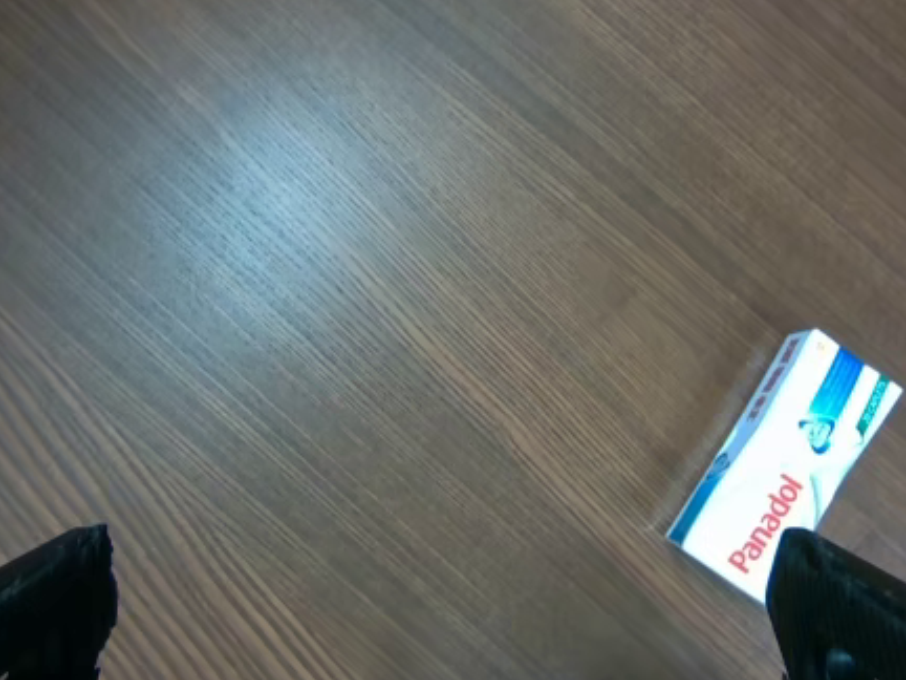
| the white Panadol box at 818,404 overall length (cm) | 12 |
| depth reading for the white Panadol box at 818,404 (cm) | 31 |
